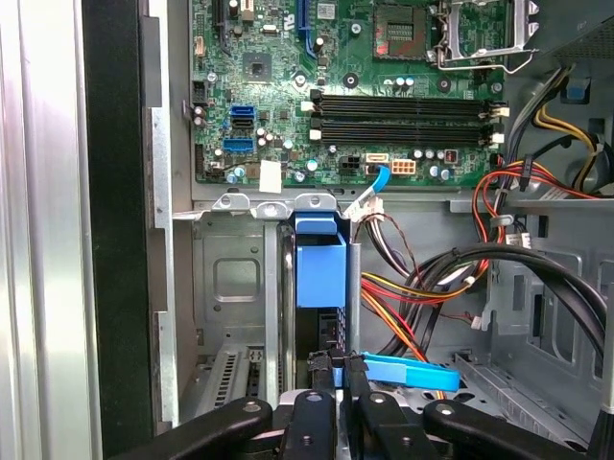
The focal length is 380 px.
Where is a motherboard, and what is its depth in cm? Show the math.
Position in the image: (327, 88)
Endpoints: (192, 93), (502, 93)
Span in the image = 502 - 192 = 310 px
Actual span ≈ 24.6 cm
Depth = focal length * actual span / span in the image = 380 * 24.6 / 310 = 30.2 cm
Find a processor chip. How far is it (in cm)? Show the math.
Position in the image: (399, 38)
Endpoints: (374, 31), (425, 32)
Span in the image = sqrt((425 - 374)^2 + (32 - 31)^2) = 51 px
Actual span ≈ 4.2 cm
Depth = focal length * actual span / span in the image = 380 * 4.2 / 51 = 31.3 cm
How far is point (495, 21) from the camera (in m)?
0.302
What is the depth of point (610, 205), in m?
0.205
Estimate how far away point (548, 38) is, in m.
0.269
